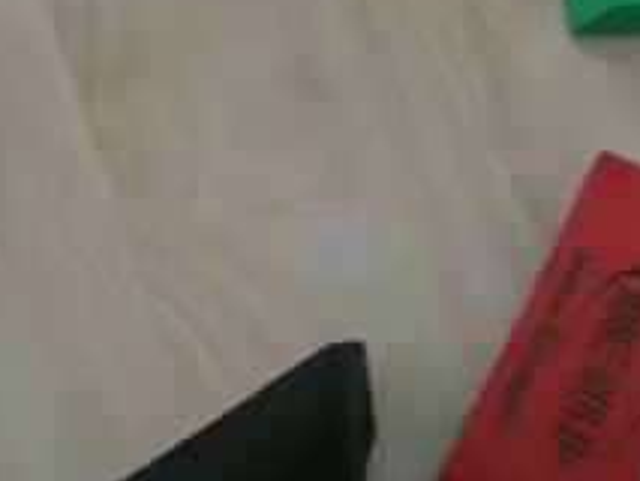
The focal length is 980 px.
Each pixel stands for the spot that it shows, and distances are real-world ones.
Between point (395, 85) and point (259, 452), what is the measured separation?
0.06m

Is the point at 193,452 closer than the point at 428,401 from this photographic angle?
Yes

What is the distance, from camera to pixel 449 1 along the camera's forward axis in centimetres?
13.0

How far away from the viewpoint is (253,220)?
0.12 metres

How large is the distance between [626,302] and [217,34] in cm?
6.4

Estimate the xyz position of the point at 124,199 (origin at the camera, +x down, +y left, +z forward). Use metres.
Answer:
(-0.005, 0.024, 0.125)

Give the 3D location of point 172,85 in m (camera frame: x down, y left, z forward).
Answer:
(-0.020, 0.019, 0.130)

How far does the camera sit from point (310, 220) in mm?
121

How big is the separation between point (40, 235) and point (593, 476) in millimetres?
72

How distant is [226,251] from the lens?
12.1 centimetres

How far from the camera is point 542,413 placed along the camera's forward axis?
10.4 centimetres

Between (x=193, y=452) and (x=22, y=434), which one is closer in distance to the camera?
(x=193, y=452)

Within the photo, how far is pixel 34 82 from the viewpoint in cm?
13.3

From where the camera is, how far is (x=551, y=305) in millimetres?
108

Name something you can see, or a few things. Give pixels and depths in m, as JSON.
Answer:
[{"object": "red eraser", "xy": [587, 386], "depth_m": 0.104}]

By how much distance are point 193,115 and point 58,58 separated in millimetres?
21

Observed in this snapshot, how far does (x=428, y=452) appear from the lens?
4.30 inches
